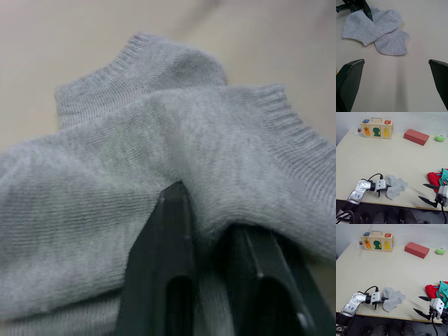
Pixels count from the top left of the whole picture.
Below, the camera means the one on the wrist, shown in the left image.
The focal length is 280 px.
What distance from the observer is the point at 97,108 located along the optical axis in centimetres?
12.4

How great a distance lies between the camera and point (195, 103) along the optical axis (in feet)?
0.34

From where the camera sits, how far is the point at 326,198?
0.277 ft

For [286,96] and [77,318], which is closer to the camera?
[77,318]

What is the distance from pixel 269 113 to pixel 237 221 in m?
0.07

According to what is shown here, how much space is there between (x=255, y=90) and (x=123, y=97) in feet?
0.19

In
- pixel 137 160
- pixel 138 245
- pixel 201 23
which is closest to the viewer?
pixel 138 245

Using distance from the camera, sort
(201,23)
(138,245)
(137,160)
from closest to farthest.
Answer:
(138,245)
(137,160)
(201,23)

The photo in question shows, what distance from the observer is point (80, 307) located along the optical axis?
7.3cm

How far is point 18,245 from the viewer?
78 mm

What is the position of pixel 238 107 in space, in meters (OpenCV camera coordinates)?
(0.029, -0.024, 0.111)

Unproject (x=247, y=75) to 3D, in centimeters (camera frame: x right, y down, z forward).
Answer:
(3.7, -4.4, 13.0)

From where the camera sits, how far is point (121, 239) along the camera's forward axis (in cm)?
8.0

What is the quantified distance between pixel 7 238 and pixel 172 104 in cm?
6.9

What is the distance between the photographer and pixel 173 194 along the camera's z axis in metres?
0.07

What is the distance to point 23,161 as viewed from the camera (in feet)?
0.28

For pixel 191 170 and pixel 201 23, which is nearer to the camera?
pixel 191 170

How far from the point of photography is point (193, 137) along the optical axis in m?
0.09

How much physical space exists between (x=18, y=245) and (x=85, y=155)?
3.8 cm

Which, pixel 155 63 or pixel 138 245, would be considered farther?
pixel 155 63

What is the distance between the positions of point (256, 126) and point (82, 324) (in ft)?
0.28

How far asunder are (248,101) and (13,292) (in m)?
0.10

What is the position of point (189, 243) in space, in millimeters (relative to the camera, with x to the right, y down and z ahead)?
(4, 15, 57)
